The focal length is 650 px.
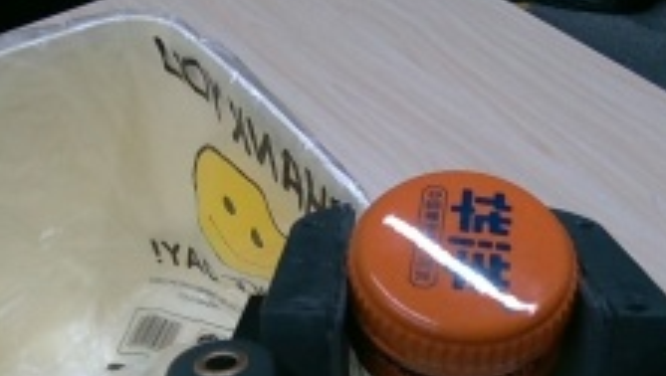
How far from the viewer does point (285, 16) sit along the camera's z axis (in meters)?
0.504

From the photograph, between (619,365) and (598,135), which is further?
(598,135)

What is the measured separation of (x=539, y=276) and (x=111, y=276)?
0.824 feet

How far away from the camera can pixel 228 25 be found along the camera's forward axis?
0.496 m

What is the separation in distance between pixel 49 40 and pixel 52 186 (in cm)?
5.8

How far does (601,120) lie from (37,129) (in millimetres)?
333

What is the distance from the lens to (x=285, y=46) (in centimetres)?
47.6

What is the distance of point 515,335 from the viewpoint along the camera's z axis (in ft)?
0.242

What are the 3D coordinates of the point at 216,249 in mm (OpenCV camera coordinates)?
(-48, 26, 277)

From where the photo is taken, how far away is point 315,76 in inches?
17.78

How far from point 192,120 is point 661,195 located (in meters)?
0.276

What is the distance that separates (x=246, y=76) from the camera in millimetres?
217

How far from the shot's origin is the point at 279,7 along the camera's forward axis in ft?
1.676

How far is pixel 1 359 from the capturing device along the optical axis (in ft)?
0.905

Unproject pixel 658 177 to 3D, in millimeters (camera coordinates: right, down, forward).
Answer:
(198, -6, 380)

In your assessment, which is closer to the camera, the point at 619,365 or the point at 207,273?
the point at 619,365

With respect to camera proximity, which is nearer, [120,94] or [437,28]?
[120,94]
